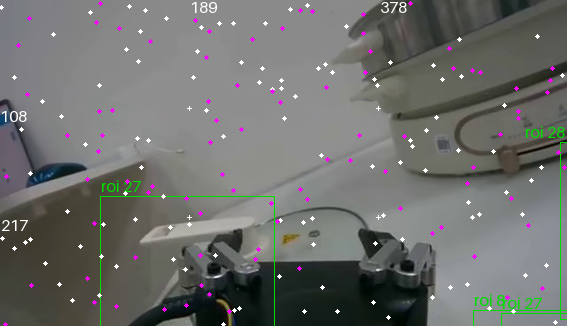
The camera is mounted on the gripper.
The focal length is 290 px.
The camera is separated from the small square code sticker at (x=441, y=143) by 34.4 cm.
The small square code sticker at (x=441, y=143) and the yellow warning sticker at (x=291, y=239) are 21.3 cm apart.
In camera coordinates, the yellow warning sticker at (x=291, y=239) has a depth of 35.9 cm.
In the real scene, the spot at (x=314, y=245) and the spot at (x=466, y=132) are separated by 21.0 cm, point to point.
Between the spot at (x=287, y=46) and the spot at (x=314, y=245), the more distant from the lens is the spot at (x=287, y=46).
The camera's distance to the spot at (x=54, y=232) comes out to 79.3 cm.
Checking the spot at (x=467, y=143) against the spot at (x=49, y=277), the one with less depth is the spot at (x=467, y=143).
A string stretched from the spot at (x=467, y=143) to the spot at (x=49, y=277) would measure 106.2 cm.
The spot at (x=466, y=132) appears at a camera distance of 31.6 cm.
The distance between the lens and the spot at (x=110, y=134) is 74.1 cm.
